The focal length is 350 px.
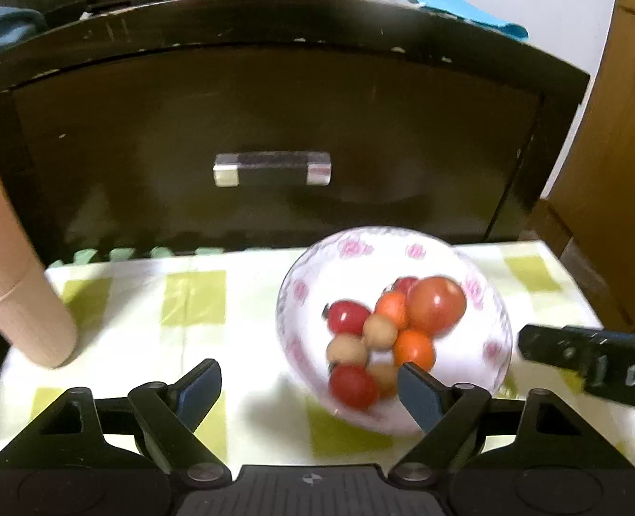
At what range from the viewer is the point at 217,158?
0.860 feet

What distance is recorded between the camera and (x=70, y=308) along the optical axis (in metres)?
0.261

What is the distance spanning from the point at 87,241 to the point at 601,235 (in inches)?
37.14

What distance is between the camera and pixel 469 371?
9.47 inches

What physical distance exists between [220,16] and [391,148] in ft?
0.552

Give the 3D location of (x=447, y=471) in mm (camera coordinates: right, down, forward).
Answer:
(26, 42, 57)

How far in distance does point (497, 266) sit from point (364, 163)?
0.171 meters

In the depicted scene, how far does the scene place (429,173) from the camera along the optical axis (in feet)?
0.973

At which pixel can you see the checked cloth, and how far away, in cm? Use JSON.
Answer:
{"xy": [133, 297], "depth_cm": 27.7}

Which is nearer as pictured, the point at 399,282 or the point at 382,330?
the point at 382,330

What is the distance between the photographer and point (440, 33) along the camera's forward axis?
8.11 inches

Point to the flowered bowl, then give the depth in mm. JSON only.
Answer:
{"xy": [312, 260], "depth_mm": 284}

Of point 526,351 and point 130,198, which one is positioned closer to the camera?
point 526,351

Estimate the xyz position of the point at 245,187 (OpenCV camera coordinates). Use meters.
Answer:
(-0.060, -0.060, 0.291)

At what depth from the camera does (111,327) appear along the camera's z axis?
0.833ft

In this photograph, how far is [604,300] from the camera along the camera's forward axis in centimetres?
60.6

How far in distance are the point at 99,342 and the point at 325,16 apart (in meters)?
0.297

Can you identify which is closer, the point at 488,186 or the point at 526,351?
the point at 526,351

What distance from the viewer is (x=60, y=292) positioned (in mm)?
270
